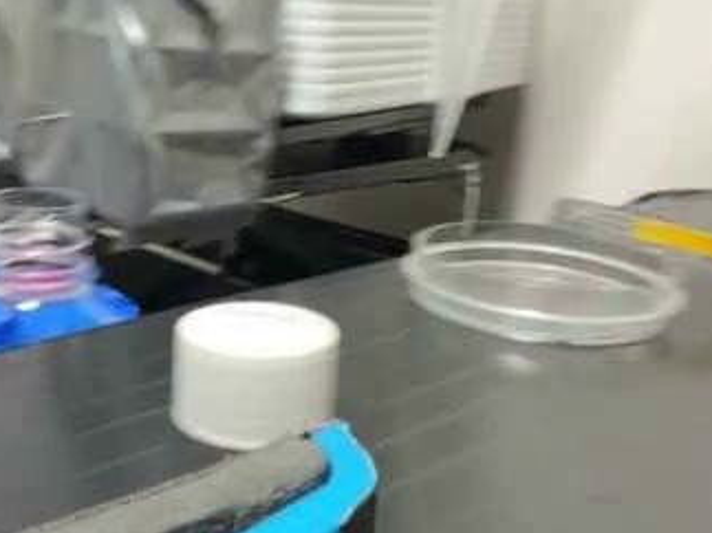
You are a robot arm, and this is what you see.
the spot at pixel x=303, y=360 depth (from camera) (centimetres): 23.0
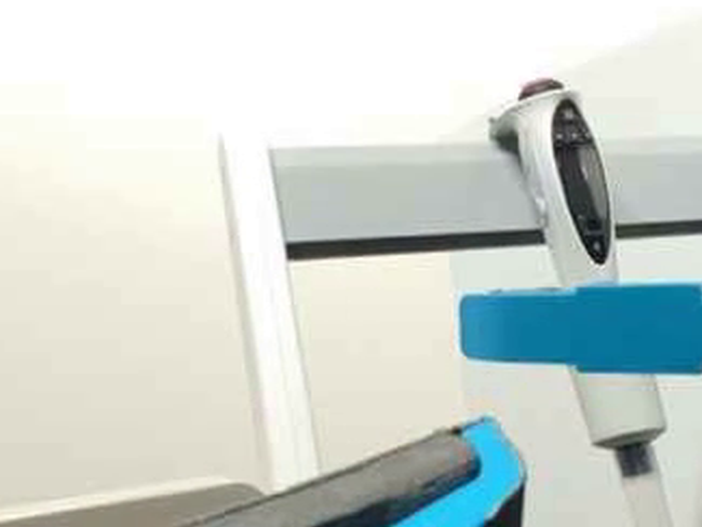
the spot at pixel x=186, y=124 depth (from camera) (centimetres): 94.7
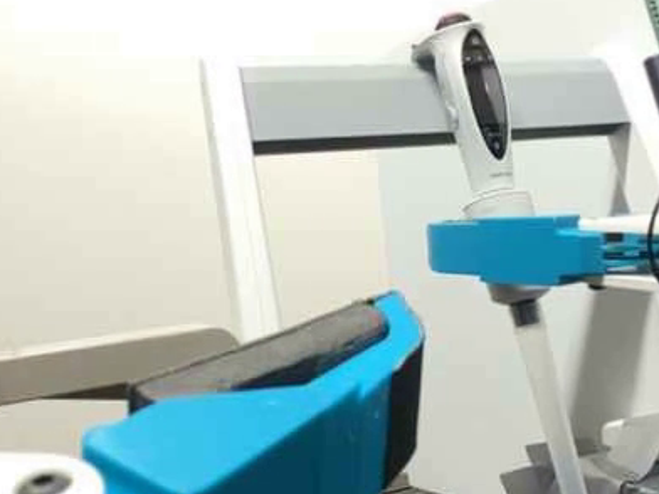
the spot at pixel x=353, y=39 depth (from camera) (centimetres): 98.9
